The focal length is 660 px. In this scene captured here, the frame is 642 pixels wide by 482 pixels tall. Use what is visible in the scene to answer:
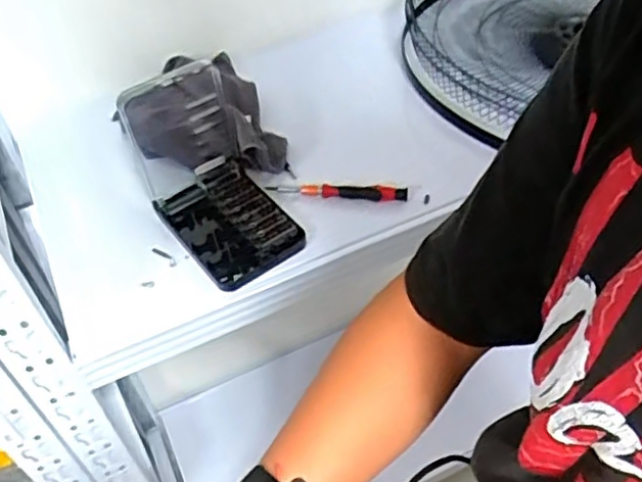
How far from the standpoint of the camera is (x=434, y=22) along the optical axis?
94.8 centimetres

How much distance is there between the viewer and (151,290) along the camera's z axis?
691 millimetres

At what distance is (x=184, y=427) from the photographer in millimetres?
1443

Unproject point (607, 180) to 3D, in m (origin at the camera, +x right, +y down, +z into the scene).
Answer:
(0.121, -0.026, 0.280)

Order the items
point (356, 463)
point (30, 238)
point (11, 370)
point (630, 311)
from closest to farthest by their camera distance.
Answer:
point (630, 311)
point (356, 463)
point (11, 370)
point (30, 238)

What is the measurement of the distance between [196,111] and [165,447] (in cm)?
92.7

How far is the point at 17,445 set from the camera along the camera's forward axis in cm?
69.2

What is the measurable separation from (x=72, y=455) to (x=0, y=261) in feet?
1.068

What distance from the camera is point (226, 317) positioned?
0.688m

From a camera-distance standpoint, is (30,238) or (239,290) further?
(30,238)

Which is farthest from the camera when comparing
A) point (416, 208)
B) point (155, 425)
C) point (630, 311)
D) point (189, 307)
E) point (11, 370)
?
point (155, 425)

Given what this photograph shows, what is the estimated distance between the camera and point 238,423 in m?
1.495

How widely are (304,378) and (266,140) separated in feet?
2.846

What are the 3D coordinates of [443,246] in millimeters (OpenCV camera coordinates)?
(76, 4, 414)

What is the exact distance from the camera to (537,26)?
95.7 centimetres

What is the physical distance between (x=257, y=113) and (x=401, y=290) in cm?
49.4

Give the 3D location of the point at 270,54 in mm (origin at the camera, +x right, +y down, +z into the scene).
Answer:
(-69, -255, 904)

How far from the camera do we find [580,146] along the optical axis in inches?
11.80

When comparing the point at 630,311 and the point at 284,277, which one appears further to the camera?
the point at 284,277

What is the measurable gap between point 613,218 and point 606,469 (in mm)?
101

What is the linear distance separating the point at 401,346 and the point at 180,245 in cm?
36.3

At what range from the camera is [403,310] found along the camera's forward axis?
1.428 ft

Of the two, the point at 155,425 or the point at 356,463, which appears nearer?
the point at 356,463
